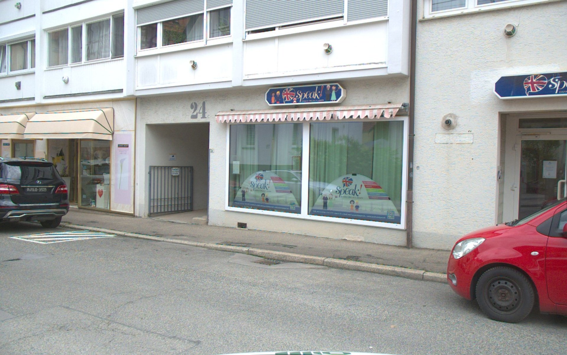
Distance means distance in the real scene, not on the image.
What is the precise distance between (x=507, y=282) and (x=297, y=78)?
6.55 m

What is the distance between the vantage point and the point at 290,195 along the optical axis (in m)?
11.2

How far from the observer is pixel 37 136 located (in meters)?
15.5

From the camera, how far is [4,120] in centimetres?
1721

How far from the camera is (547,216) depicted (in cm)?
512

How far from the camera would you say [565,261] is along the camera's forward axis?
4861mm

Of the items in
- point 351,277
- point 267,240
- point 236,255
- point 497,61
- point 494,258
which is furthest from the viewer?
point 267,240

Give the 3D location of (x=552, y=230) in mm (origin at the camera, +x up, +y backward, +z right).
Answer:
(-564, -5040, 2798)

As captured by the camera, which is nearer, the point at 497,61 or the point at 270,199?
the point at 497,61

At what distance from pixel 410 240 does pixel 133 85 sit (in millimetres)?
8728

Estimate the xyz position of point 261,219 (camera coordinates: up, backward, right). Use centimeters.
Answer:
(-103, -1160, -64)

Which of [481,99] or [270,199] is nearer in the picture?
[481,99]

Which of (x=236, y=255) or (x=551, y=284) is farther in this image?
(x=236, y=255)

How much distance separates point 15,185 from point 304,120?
689cm

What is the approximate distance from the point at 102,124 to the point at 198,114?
3486 mm

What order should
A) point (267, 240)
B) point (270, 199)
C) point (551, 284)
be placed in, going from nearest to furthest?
point (551, 284)
point (267, 240)
point (270, 199)

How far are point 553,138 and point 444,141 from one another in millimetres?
2166

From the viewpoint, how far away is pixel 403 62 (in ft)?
30.2

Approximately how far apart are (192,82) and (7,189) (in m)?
4.97

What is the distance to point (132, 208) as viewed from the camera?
14.2 meters

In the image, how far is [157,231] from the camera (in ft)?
39.6

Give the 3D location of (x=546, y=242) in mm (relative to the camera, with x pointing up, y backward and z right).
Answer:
(-674, -4989, 2700)

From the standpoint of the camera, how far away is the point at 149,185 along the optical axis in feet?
46.3
